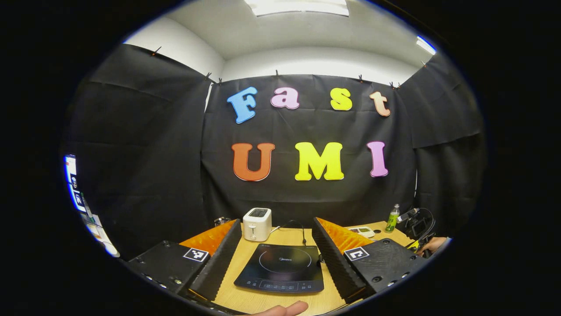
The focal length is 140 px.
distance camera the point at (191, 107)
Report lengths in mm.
870 mm, roughly.
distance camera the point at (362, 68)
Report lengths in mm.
1167 mm, roughly.
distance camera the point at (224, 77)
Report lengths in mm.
1734 mm, roughly.
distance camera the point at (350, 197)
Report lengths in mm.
898 mm, roughly.
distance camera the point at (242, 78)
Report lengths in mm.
1093 mm, roughly.
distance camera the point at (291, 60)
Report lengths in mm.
1542 mm, roughly.
